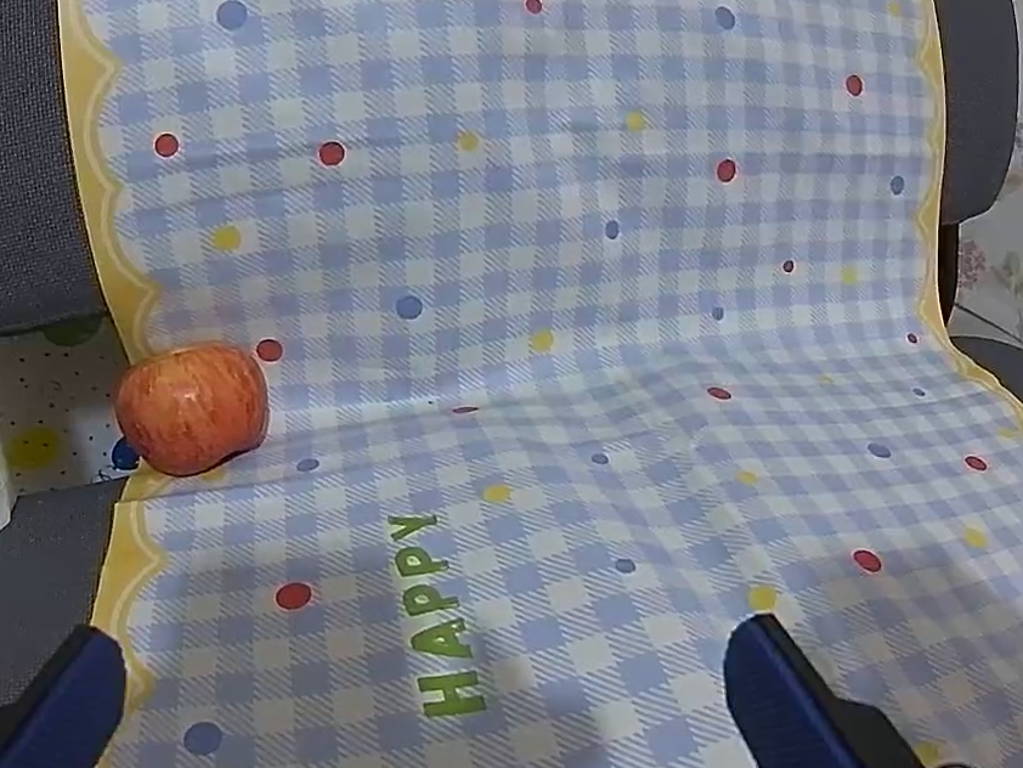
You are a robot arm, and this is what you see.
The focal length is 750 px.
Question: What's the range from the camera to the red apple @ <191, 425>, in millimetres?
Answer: About 369 millimetres.

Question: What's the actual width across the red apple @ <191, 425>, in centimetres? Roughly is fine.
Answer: About 8 centimetres.

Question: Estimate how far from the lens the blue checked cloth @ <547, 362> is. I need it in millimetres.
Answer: About 469 millimetres.

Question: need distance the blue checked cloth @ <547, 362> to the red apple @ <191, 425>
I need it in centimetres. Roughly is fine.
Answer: About 22 centimetres.

